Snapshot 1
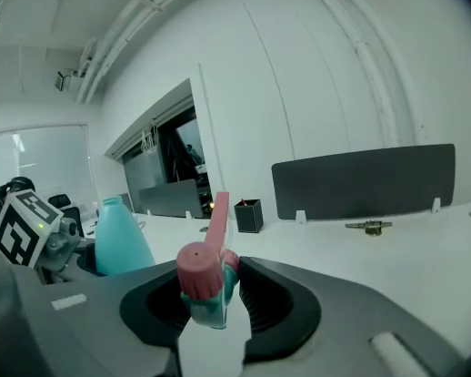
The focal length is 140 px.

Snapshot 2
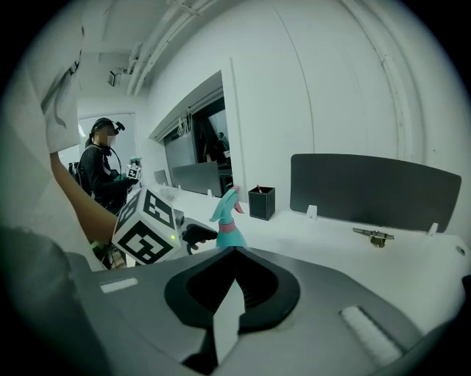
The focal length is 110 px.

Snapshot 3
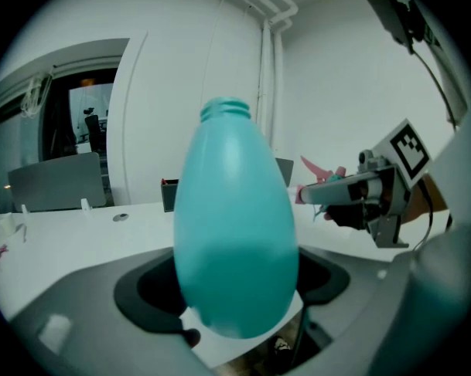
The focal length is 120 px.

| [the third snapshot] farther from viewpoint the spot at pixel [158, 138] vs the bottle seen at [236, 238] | spot at pixel [158, 138] |
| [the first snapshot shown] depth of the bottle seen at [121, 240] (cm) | 12.3 |
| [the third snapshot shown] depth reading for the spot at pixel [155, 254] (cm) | 6.5 |
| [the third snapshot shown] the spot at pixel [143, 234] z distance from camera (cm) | 28.9 |
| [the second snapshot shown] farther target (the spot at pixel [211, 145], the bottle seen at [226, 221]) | spot at pixel [211, 145] |
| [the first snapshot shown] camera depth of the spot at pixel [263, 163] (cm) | 78.1 |
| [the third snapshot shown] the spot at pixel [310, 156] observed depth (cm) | 89.6 |
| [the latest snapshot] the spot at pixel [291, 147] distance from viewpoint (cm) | 100.0 |
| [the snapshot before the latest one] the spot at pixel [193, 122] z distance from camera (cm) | 128.3 |
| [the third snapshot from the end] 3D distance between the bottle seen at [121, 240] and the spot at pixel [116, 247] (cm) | 1.1 |
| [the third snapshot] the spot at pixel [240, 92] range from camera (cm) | 79.3 |
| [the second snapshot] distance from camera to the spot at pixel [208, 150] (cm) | 148.9 |
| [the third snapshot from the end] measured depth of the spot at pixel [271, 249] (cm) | 41.2 |
